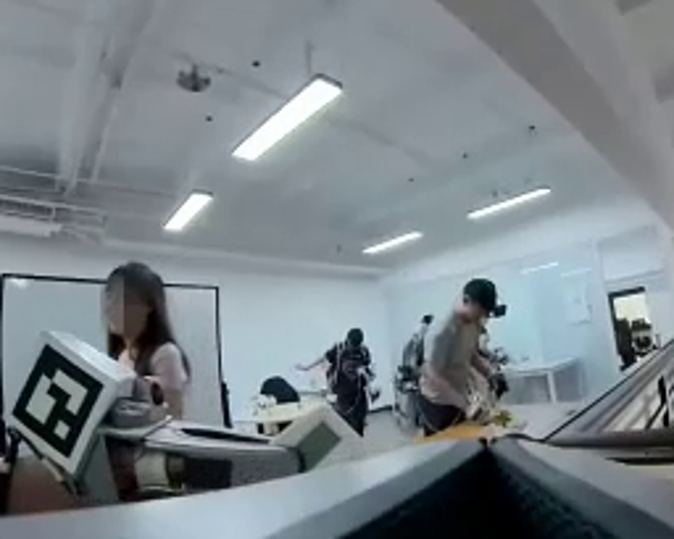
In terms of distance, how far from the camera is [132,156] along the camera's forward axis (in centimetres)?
483.1

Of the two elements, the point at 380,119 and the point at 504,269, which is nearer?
the point at 380,119

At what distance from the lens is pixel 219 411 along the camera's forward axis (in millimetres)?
2444

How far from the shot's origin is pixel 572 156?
473.6cm

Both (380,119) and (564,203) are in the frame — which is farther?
(564,203)

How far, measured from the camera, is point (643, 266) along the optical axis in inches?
169.58

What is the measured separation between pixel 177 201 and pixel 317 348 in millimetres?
3035

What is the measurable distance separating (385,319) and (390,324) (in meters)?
0.180

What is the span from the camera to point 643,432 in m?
0.597

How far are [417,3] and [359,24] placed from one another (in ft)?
1.633

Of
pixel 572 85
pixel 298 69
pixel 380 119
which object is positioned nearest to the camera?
pixel 572 85

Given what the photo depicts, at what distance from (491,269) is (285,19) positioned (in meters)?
4.353

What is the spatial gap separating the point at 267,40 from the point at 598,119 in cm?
273.0

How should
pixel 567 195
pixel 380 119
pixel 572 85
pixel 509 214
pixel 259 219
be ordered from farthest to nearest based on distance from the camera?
1. pixel 259 219
2. pixel 509 214
3. pixel 567 195
4. pixel 380 119
5. pixel 572 85

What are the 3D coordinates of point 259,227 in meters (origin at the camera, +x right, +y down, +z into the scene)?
(-1.225, -0.650, 6.552)

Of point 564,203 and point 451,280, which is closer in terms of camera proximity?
point 564,203

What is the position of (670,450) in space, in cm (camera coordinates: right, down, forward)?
(55.0, 34.1, 49.3)

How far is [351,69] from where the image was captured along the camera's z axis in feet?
11.448

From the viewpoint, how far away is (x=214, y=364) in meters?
2.503

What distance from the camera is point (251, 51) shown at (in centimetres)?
326.1

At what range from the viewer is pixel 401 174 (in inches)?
219.41

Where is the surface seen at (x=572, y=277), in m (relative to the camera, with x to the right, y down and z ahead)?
(3.171, 0.130, 4.768)

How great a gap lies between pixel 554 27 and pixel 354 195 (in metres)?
5.315
